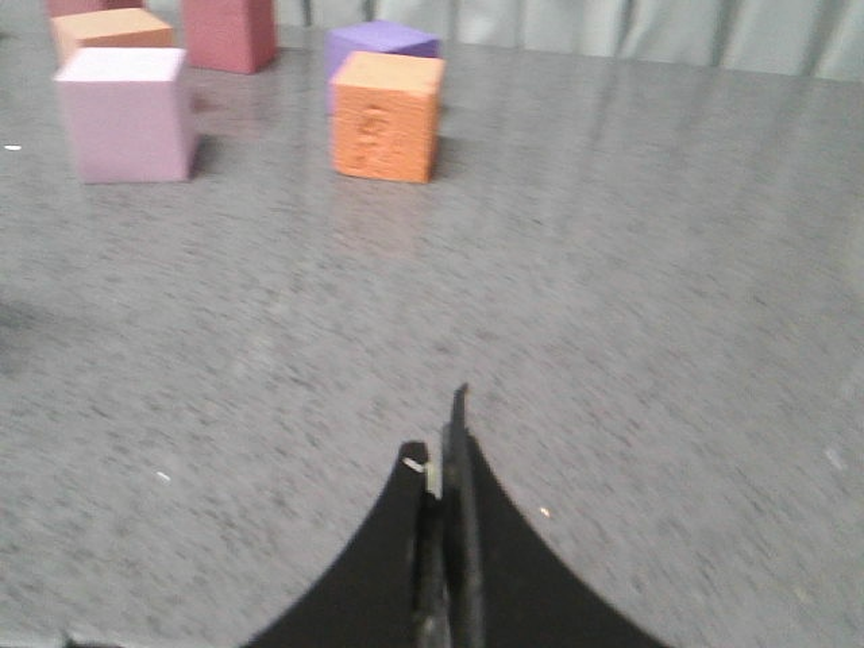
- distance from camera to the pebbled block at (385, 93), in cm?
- Estimated at 38.8 centimetres.
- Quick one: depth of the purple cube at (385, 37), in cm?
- I'd say 46.6 centimetres.
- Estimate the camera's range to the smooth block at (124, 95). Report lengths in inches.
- Close to 14.5 inches.
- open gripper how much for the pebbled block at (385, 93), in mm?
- Around 61 millimetres across.
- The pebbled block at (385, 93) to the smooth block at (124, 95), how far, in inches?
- Close to 5.7 inches.
